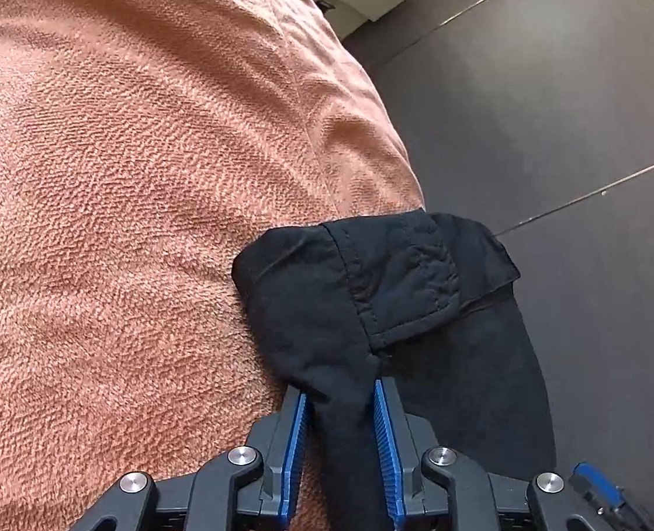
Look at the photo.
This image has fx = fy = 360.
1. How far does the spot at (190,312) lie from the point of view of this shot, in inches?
Its depth is about 4.3 in.
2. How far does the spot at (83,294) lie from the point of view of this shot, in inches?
Its depth is about 3.5 in.
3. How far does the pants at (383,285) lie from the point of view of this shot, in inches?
Its depth is about 5.2 in.
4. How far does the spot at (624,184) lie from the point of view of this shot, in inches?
Its depth is about 25.7 in.
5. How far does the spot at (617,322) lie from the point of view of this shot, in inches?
Its depth is about 27.3 in.
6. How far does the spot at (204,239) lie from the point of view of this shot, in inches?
Its depth is about 4.9 in.
